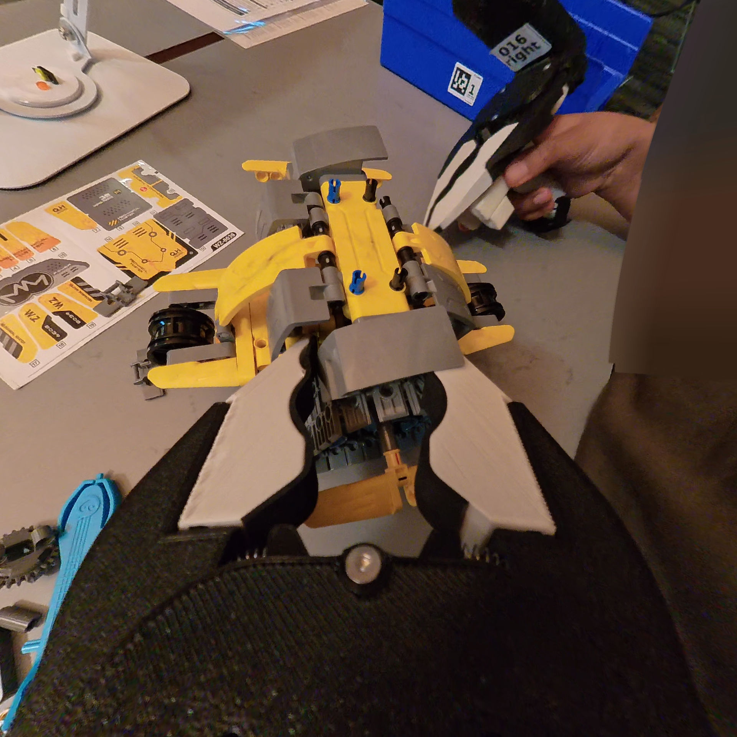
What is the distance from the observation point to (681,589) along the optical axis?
0.159m

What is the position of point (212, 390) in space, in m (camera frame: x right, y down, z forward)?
(-0.108, 0.015, 0.214)

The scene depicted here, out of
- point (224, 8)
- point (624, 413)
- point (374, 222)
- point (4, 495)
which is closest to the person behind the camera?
point (374, 222)

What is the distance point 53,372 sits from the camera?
0.659 ft

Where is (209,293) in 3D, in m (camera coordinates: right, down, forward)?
(-0.084, -0.040, 0.164)

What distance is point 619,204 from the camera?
0.301m

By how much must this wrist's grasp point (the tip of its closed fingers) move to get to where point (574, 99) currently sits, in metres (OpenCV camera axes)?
(0.224, -0.278, 0.183)

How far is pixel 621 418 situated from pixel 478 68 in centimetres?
42.3

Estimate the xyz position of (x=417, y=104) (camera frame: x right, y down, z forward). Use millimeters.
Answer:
(65, -351, 412)

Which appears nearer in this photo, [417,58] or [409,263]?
[409,263]

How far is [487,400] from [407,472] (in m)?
0.049

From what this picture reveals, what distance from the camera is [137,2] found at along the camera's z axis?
395 millimetres

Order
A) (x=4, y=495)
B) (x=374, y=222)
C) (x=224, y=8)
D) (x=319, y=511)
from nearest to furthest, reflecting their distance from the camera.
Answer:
(x=319, y=511), (x=374, y=222), (x=4, y=495), (x=224, y=8)

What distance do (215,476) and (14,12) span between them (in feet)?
2.013

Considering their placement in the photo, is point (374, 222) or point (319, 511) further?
point (374, 222)

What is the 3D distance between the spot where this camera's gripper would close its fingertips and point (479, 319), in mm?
77

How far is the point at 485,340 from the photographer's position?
7.19 inches

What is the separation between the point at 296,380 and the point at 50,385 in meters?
0.204

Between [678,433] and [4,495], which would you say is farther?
[678,433]

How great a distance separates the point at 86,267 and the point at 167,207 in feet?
0.273

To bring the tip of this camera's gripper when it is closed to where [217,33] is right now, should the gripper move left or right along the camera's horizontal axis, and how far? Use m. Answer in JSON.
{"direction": "left", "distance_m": 0.195}

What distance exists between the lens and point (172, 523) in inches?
2.43

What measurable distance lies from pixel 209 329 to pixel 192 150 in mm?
257

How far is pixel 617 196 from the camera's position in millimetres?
295

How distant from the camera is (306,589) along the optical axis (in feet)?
0.160

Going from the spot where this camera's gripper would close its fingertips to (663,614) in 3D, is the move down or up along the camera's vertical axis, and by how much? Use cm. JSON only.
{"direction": "down", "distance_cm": 5.4}

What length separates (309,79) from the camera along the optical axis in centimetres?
39.2
